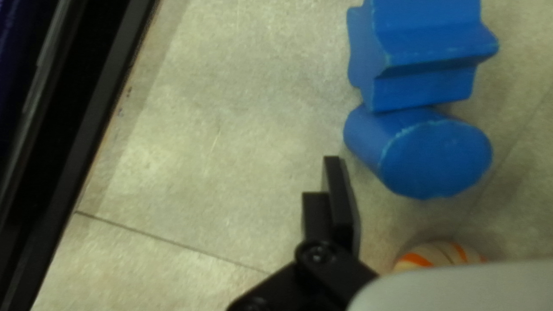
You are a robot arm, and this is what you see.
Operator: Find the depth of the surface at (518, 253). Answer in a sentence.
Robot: The surface at (518, 253) is at a depth of 23.6 cm.
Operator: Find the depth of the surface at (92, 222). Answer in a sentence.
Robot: The surface at (92, 222) is at a depth of 18.5 cm.
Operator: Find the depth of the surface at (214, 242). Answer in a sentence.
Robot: The surface at (214, 242) is at a depth of 19.9 cm.
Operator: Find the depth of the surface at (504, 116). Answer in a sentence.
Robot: The surface at (504, 116) is at a depth of 20.5 cm.
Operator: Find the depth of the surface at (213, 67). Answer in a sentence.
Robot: The surface at (213, 67) is at a depth of 17.3 cm.
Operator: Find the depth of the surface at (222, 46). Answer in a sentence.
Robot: The surface at (222, 46) is at a depth of 17.1 cm.
